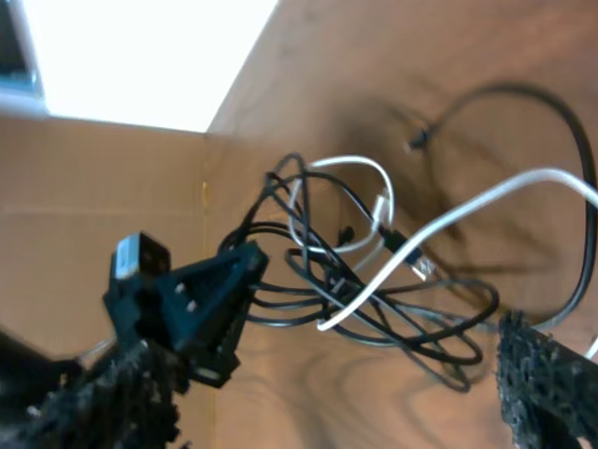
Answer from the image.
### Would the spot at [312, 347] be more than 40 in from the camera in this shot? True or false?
false

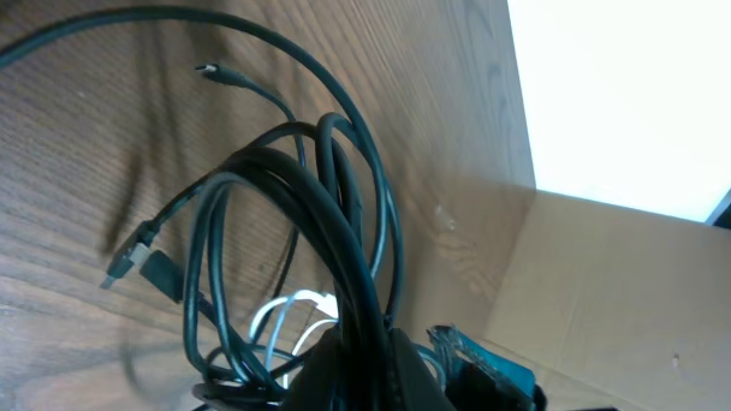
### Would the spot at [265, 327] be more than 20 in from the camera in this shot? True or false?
false

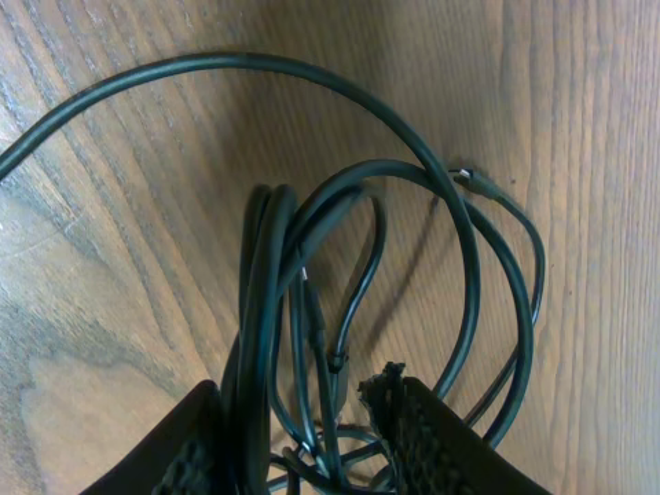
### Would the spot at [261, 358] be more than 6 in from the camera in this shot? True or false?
false

